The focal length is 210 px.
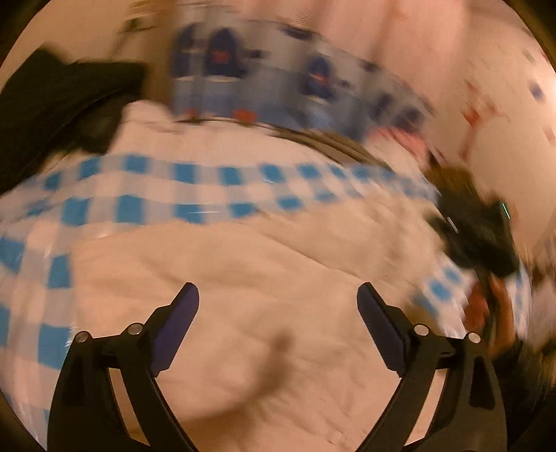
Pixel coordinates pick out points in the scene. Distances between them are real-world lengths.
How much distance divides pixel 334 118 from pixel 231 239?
0.866 metres

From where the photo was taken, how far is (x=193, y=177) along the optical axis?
42.1 cm

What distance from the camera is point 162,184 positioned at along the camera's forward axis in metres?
0.364

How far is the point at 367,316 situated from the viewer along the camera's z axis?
9.9cm

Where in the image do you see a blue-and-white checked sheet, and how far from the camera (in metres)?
[146,205], 0.318 metres

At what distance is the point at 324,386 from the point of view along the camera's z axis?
0.170m

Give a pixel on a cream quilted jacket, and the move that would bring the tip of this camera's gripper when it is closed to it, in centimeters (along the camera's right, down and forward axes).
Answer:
[264, 278], offset (-1.5, 3.4, 15.4)

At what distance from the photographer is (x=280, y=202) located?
46.5 centimetres

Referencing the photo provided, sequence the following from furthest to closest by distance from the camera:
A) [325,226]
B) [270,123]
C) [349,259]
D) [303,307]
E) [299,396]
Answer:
[270,123]
[325,226]
[349,259]
[303,307]
[299,396]

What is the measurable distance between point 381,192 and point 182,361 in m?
0.703

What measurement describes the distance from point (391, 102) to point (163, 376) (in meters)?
1.387

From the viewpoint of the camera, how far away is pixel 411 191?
715mm

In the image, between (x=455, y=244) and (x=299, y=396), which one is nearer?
(x=299, y=396)

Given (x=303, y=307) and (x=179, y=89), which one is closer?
(x=303, y=307)

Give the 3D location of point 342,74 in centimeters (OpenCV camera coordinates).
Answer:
(29.7, -68.1, 74.6)

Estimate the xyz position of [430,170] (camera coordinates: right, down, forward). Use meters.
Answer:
(0.956, -0.352, 1.049)

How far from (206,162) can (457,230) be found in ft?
1.637

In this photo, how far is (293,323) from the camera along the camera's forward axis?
237 millimetres

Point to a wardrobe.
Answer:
(493,104)

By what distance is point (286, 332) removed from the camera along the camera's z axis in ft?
0.731
